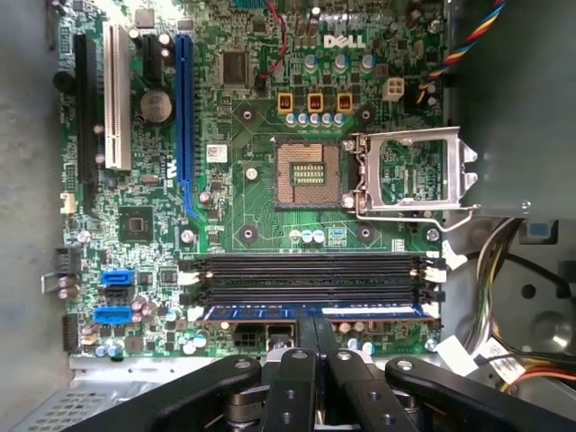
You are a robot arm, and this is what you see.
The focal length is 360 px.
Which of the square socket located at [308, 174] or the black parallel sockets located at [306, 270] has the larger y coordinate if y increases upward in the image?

the square socket

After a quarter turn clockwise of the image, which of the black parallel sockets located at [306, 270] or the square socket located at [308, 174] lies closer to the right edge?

the square socket

